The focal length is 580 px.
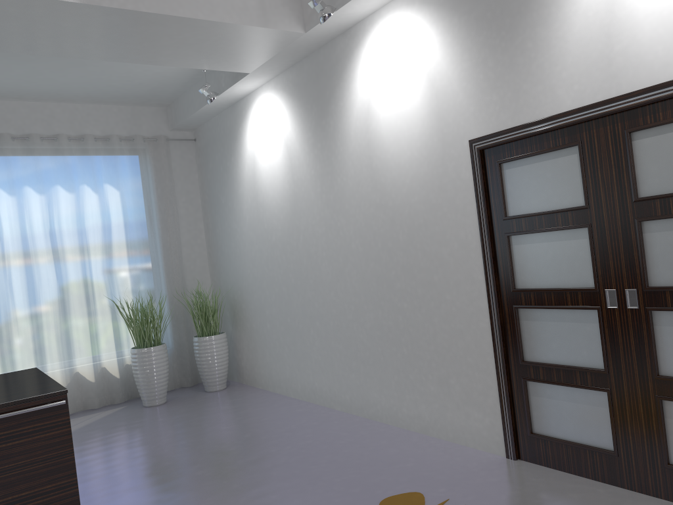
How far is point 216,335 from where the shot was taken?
22.0ft

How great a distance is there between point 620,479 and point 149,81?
5.64 metres

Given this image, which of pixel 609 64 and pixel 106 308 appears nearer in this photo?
pixel 609 64

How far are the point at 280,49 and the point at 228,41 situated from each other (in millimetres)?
495

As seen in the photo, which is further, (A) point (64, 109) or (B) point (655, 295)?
(A) point (64, 109)

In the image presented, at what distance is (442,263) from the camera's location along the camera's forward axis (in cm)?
406

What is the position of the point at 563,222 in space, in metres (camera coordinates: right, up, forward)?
(1.28, 0.17, 3.28)

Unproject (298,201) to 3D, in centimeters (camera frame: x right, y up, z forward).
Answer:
(-36, 48, 555)

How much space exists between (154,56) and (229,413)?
3.33m

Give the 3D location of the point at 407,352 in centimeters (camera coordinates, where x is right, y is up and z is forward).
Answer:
(55, -76, 446)

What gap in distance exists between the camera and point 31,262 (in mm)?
6338

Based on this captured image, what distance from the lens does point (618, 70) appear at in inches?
115

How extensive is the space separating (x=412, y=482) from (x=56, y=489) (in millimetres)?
2046

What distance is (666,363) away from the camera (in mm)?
2907

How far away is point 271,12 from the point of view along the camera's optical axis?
4465 mm

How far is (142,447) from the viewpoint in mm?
4924

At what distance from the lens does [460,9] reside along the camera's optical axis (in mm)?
3708

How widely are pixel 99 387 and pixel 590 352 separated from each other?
541 cm

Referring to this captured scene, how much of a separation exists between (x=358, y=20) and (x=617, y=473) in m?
3.54

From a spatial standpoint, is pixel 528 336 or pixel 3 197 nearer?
pixel 528 336

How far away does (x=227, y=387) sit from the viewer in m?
6.90

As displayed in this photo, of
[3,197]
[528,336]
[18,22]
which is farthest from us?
[3,197]

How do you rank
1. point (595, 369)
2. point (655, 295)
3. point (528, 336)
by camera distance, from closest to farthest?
1. point (655, 295)
2. point (595, 369)
3. point (528, 336)
